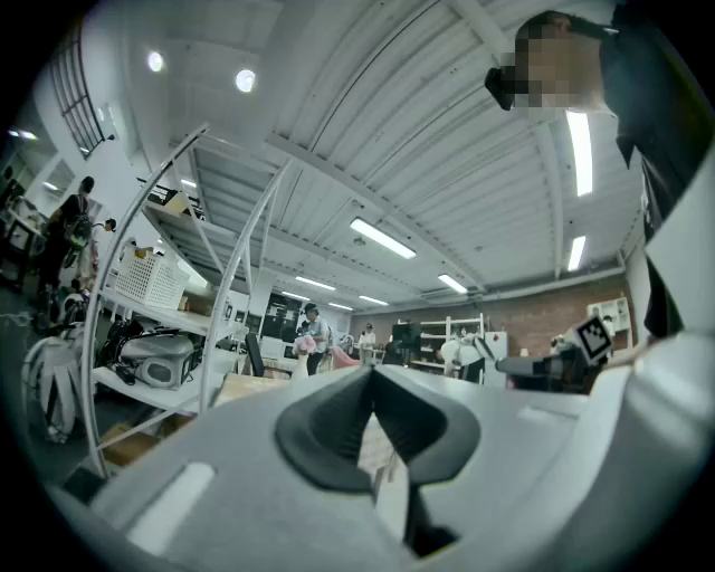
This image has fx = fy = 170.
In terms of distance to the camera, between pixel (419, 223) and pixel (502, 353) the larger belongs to pixel (502, 353).
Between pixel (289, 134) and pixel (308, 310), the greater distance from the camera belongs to pixel (308, 310).
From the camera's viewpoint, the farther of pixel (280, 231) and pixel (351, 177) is pixel (280, 231).
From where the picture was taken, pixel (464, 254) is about 10.1 ft away.
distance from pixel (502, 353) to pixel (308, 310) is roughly 14.1 ft
